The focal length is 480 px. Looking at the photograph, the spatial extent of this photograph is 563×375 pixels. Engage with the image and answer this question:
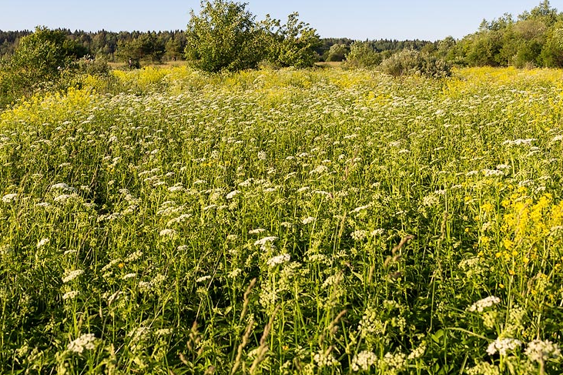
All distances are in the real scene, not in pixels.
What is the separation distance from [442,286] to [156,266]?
2298mm

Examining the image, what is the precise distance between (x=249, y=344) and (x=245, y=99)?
1031cm

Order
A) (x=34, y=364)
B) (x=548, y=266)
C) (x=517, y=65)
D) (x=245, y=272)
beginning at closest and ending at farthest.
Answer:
(x=34, y=364) → (x=548, y=266) → (x=245, y=272) → (x=517, y=65)

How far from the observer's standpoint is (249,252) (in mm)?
4584

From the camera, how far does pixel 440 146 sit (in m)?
7.68

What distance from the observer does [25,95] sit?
18213 mm

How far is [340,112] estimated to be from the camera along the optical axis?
1034 cm

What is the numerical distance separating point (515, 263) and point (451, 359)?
0.92 m

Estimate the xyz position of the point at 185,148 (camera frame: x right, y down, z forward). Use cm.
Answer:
(-165, -70, 817)

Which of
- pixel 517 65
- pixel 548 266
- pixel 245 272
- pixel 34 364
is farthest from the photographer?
pixel 517 65

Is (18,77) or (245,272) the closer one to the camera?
(245,272)

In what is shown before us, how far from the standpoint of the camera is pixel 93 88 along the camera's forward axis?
18.4m

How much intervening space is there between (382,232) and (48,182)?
5146 millimetres

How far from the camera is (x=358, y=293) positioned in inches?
144

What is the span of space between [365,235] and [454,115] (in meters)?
6.28

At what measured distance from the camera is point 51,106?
12064 mm

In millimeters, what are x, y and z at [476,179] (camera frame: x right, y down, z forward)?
(2177, -122, 5489)

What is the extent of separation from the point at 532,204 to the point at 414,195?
5.68 feet

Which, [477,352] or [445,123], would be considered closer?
[477,352]

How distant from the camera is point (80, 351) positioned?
8.79ft

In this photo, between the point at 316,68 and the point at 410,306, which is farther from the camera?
the point at 316,68

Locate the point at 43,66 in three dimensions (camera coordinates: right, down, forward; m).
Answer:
(-10.30, -5.30, 19.99)

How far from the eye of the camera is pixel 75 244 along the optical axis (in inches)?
186
